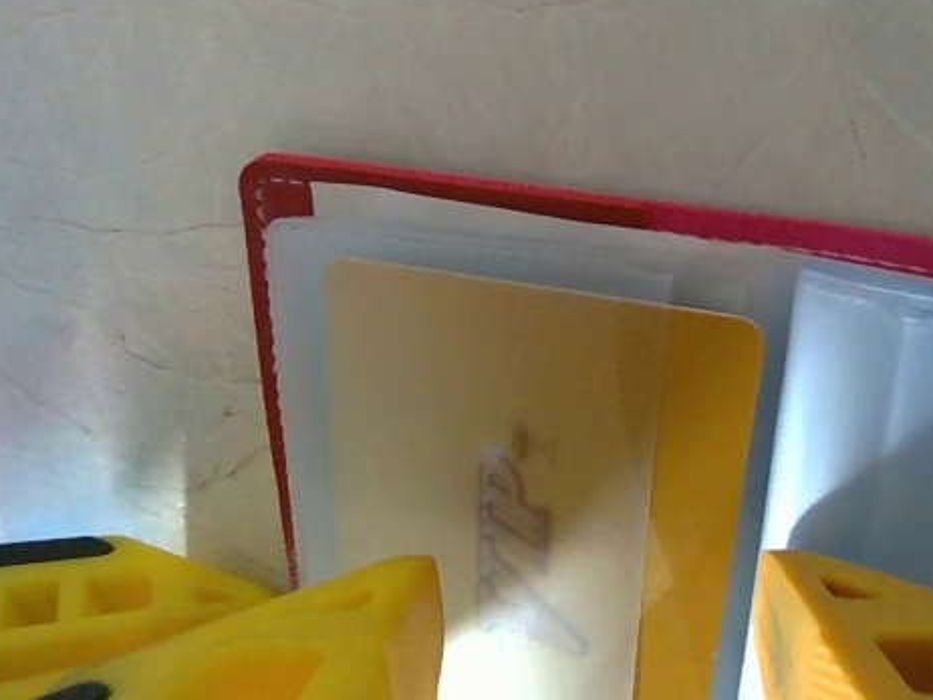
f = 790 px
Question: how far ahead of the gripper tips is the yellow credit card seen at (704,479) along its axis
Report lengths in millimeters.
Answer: 7 mm

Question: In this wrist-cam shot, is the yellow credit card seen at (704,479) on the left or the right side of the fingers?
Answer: Right

